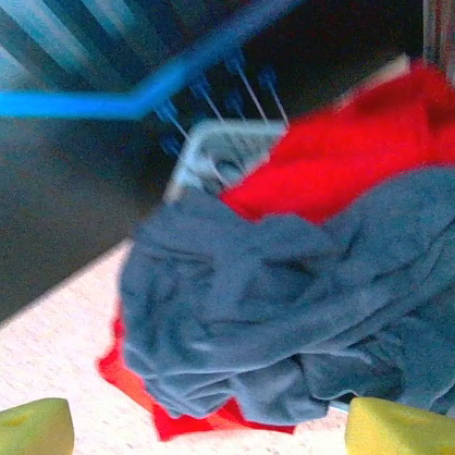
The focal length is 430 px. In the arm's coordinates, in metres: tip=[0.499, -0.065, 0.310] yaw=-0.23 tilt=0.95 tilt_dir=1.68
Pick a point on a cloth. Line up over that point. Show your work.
Cloth: at (281, 315)
Spot straight below the gripper: (367, 437)
Gap right in the picture ≈ -0.021 m
Gap up in the picture ≈ 0.064 m
Picture right, in the arm's axes = (cos(yaw), sin(yaw)) = (cos(-0.23), sin(-0.23)) = (0.974, -0.228)
Picture up, in the arm's axes = (-sin(yaw), cos(yaw)) = (0.228, 0.974)
Move = gap right · picture right + gap up · picture up = -0.021 · (0.974, -0.228) + 0.064 · (0.228, 0.974) = (-0.006, 0.067) m
New position = tip + move = (0.499, -0.065) + (-0.006, 0.067) = (0.493, 0.002) m
Length of the move = √((-0.006)² + 0.067²) = 0.067 m
Already lined up (within 0.02 m)? 0.067 ≥ 0.02, so no
